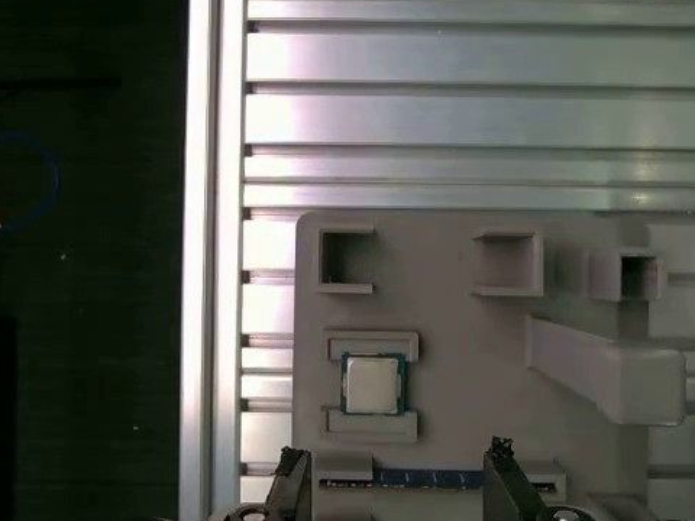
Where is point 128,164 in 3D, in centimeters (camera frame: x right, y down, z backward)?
(-46.7, -20.6, -122.6)

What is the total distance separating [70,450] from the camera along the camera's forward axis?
1220 mm

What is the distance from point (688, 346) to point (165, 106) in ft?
3.70

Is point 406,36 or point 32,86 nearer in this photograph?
point 406,36

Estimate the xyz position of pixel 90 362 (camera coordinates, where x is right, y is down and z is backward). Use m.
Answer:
(-0.540, 0.214, -1.221)

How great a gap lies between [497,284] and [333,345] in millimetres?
106

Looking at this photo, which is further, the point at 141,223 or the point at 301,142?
the point at 141,223

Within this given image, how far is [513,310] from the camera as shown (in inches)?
13.76

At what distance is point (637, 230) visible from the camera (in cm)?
35.0

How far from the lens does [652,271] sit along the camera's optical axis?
0.32m

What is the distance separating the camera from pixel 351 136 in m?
0.36

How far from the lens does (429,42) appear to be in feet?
1.18

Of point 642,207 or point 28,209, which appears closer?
point 642,207

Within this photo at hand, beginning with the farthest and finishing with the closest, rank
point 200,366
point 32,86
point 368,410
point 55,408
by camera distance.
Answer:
point 55,408, point 32,86, point 200,366, point 368,410

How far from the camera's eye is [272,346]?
14.27 inches

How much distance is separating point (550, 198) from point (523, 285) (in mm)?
67

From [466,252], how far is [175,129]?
39.95 inches

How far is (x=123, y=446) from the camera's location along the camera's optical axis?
121.7 cm

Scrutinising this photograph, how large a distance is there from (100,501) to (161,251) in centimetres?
53.9

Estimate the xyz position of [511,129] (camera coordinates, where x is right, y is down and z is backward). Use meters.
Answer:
(0.104, -0.083, -0.356)

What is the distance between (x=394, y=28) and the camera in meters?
0.36

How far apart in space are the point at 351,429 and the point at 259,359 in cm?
7.1

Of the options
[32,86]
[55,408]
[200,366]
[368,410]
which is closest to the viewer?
[368,410]
